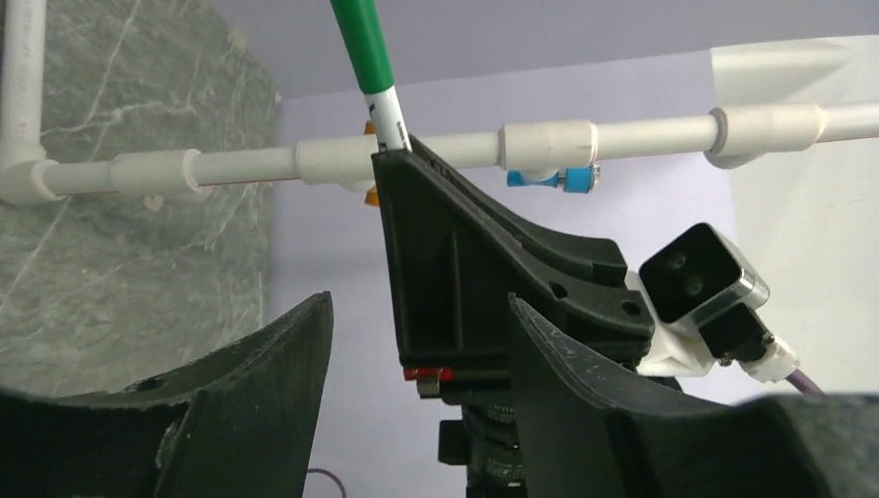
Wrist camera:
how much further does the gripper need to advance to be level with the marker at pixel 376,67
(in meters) The approach depth from the fingertips to the marker at pixel 376,67 is about 0.042 m.
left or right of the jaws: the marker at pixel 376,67 With respect to the fingers, the marker at pixel 376,67 is located on the left.
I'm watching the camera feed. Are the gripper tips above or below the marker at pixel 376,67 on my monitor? The gripper tips appear below the marker at pixel 376,67 in the image.
